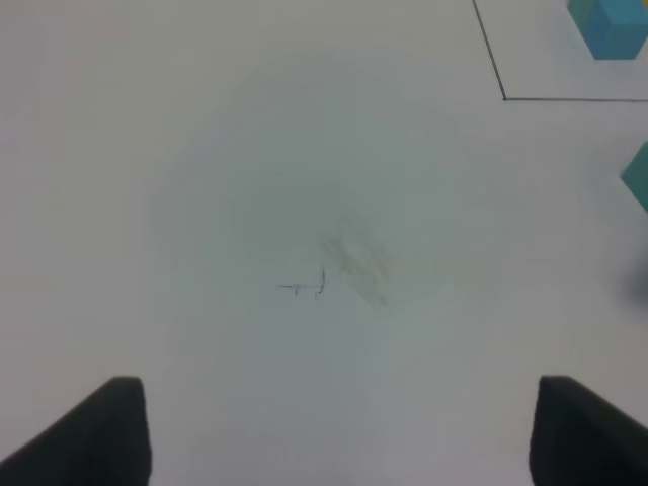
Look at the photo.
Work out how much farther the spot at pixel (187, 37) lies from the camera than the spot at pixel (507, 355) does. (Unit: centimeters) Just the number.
15.0
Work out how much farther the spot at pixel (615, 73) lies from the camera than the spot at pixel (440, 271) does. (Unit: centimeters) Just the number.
10.7
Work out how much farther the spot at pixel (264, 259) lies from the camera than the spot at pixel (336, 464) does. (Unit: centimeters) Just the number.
6.8
